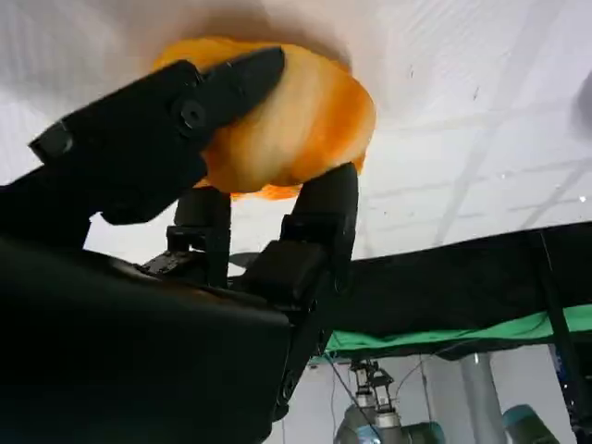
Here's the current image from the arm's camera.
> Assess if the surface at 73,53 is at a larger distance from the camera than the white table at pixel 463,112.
No
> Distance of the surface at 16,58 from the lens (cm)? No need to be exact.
14
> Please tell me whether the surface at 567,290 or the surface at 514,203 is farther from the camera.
surface at 567,290
